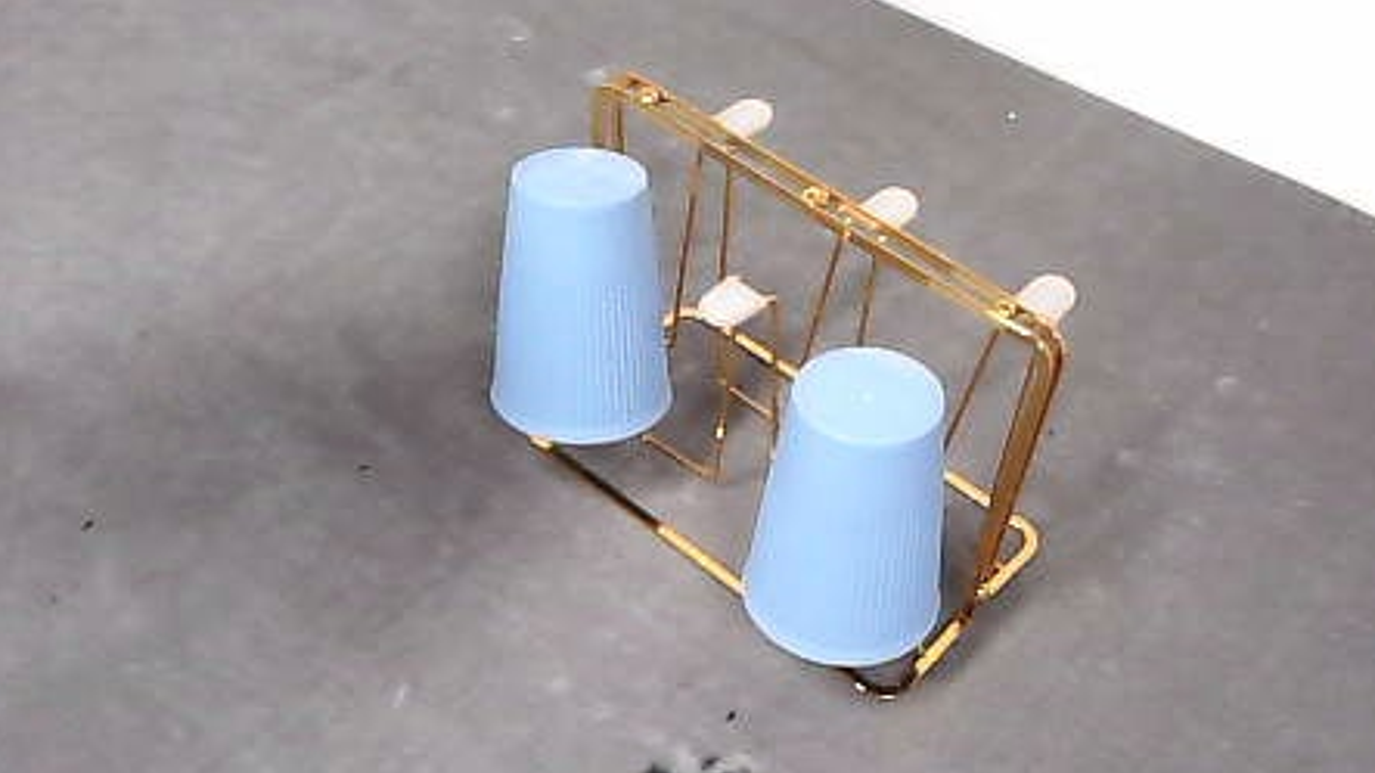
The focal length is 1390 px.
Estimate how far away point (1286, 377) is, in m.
0.732
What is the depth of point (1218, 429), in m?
0.707
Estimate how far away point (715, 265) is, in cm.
75.8
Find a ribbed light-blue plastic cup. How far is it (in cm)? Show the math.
Pixel: (585, 361)
Edges: (580, 147), (580, 442)
Span in pixels = 442 - 147 = 295 px
Physical span ~ 11.9 cm
Depth = focal length * physical span / span in pixels = 1390 * 11.9 / 295 = 56.1 cm
